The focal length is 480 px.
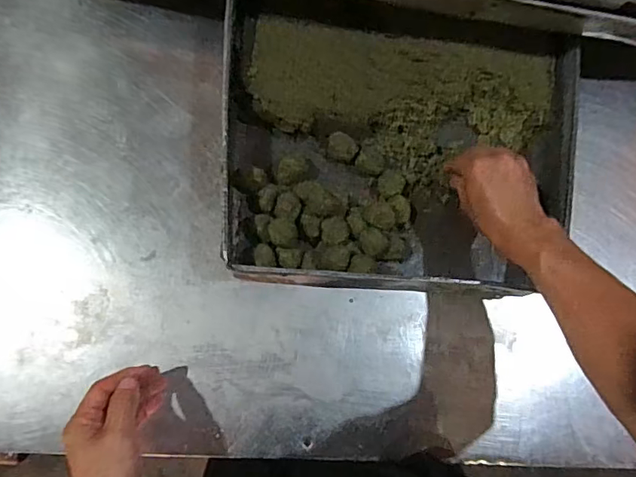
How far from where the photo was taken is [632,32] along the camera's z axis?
524 millimetres

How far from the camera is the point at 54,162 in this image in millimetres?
527

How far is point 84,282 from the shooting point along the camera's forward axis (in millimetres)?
507

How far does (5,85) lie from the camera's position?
0.54 metres

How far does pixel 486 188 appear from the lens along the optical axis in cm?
46.6

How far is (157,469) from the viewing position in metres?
1.19

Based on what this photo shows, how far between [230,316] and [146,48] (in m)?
0.30

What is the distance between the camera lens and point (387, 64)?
558 mm

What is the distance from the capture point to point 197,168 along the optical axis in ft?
1.79

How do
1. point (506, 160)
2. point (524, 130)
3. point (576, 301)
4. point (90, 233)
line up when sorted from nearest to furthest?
point (576, 301), point (506, 160), point (90, 233), point (524, 130)

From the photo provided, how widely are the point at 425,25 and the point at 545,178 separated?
0.22m

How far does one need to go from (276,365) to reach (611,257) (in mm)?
416

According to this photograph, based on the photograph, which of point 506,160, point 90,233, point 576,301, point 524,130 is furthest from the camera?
point 524,130

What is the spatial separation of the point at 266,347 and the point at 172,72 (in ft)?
1.02

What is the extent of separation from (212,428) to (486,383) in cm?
30.9

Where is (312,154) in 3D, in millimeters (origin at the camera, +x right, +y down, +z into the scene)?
(-5, -90, 558)

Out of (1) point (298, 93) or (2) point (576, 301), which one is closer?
(2) point (576, 301)

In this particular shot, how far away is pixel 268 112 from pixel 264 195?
88 mm

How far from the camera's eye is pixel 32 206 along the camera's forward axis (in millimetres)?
517

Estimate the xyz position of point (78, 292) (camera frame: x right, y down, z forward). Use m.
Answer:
(-0.243, 0.058, 0.505)

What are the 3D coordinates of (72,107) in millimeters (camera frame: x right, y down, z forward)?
(-253, -132, 542)

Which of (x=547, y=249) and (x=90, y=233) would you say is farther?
(x=90, y=233)

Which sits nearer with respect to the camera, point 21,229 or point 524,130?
point 21,229
